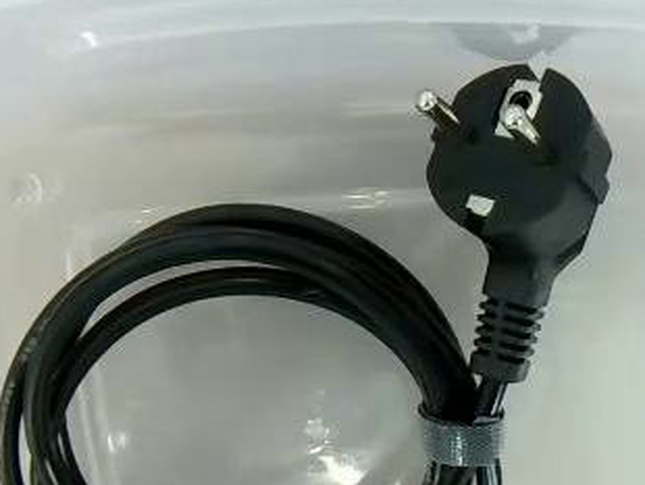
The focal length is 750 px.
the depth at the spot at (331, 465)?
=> ~20.0 cm
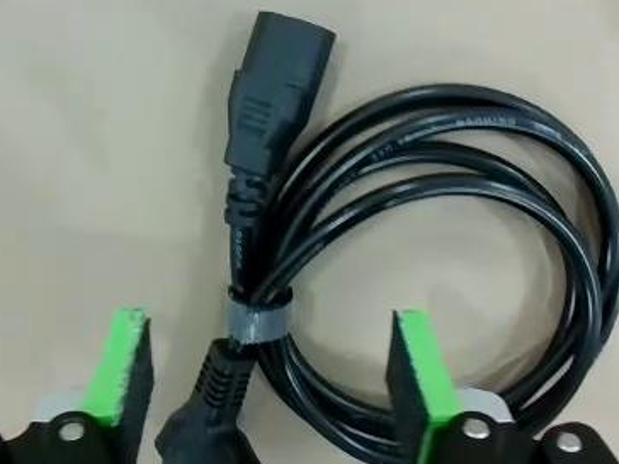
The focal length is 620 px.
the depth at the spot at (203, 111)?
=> ~18.2 cm
